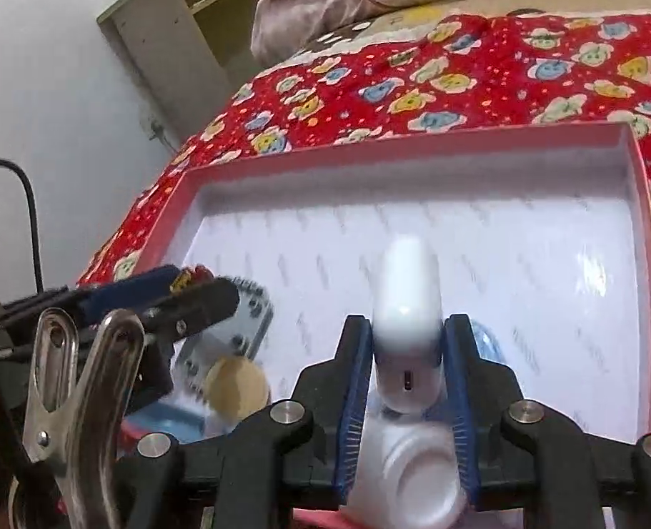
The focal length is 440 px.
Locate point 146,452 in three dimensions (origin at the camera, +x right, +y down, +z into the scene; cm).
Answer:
(-3.7, 3.7, 7.7)

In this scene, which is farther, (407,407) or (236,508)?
(407,407)

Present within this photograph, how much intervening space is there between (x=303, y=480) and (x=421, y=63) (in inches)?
15.79

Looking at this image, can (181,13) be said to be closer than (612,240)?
No

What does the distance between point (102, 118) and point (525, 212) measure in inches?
58.53

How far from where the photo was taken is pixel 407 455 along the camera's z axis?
120 mm

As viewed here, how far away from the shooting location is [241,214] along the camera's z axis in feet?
0.970

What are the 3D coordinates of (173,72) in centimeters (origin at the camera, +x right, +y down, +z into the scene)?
(-54.0, -62.1, 132.8)

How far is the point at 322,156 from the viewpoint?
245mm

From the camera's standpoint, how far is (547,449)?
0.216 feet

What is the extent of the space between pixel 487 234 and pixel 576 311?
5.8 cm

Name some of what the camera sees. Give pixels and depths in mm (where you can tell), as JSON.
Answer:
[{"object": "white bottle", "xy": [410, 487], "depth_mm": 120}, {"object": "metal clip", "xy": [74, 422]}, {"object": "white charger-like case", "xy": [408, 308], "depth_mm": 115}]

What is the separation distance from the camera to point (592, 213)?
173 mm

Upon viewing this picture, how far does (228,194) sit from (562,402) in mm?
245

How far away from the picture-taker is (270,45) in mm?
752

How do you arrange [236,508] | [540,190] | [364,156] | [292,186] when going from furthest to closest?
1. [292,186]
2. [364,156]
3. [540,190]
4. [236,508]

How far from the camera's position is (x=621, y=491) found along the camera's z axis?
0.196 feet

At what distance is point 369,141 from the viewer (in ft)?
0.736
